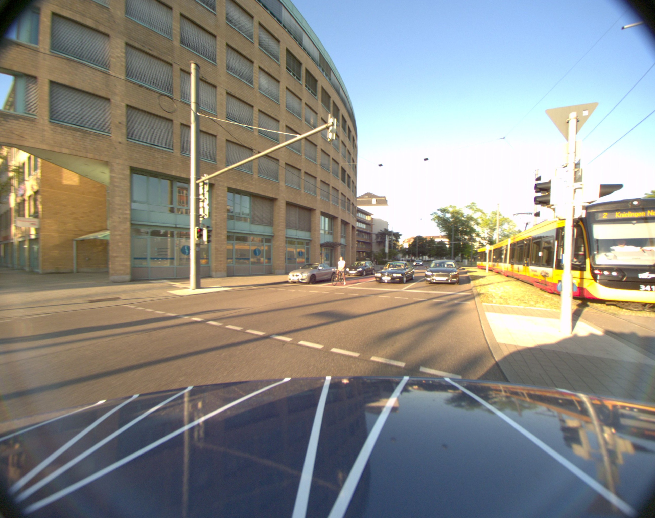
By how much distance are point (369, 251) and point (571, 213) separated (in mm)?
69551

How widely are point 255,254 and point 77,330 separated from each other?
1437cm

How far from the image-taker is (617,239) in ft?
22.7

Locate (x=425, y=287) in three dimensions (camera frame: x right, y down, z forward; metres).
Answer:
(5.57, 1.49, 13.28)

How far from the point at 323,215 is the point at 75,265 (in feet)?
76.6

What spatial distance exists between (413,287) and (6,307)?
1718 centimetres

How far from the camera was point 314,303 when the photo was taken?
344 inches

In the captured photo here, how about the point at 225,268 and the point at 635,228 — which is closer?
the point at 635,228

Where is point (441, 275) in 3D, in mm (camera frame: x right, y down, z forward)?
(6573, 795, 13384)

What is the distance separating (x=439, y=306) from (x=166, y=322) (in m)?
8.48

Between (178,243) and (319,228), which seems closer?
(178,243)

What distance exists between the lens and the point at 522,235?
14306mm

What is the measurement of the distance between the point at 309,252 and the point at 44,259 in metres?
21.7

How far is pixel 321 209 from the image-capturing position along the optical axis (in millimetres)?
25869

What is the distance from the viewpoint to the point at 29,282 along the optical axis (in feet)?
45.0

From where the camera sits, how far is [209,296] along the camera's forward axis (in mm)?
11102

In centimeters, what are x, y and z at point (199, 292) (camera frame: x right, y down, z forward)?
(-661, 159, 1171)

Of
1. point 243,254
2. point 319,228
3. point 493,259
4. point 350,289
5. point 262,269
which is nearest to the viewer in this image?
point 350,289

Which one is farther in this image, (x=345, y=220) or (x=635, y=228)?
(x=345, y=220)

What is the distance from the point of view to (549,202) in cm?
467

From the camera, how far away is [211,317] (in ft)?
22.5

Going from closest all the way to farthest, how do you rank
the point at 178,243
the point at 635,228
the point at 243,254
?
1. the point at 635,228
2. the point at 178,243
3. the point at 243,254

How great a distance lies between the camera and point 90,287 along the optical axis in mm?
12098
